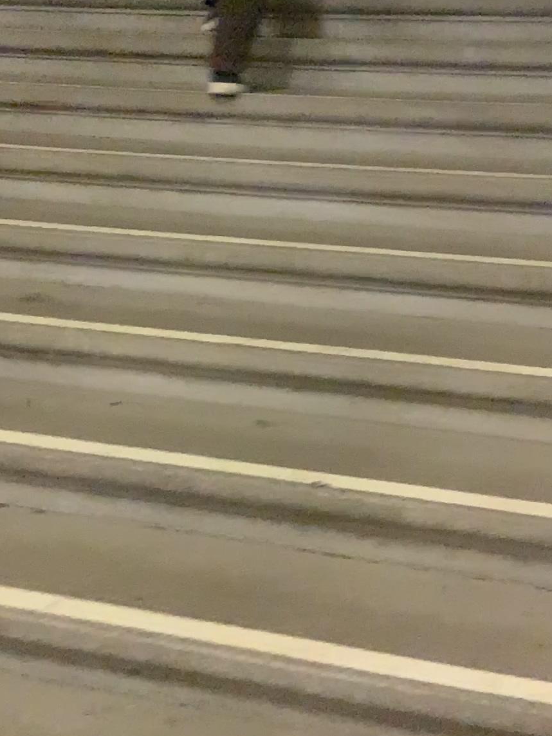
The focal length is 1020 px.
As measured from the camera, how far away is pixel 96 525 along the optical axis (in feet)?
6.74

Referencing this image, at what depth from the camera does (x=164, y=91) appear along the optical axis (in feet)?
10.6

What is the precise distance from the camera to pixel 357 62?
325 centimetres

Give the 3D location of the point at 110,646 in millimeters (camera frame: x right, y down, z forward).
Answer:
(-288, 483, 1809)

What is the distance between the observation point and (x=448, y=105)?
3.00 meters

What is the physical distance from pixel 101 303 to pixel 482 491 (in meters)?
1.05

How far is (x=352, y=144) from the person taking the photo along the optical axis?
286cm

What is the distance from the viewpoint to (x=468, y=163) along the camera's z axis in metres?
2.78

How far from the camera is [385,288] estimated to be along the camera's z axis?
2469mm

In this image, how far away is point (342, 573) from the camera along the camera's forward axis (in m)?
1.95

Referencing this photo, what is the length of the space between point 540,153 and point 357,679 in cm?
166

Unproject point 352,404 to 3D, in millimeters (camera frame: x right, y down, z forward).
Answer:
(164, 78, 2222)

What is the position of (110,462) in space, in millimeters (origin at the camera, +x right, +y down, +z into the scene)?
(-339, 194, 2108)

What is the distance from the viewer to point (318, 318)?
7.93 ft

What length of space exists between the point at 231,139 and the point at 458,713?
5.92ft
